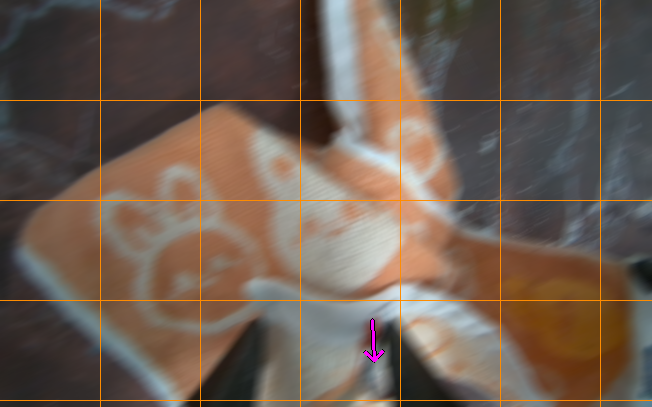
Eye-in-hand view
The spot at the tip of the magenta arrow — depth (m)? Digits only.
0.087
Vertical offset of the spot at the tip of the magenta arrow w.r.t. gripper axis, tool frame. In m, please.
down by 0.001
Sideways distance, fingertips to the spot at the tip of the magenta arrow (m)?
right by 0.019
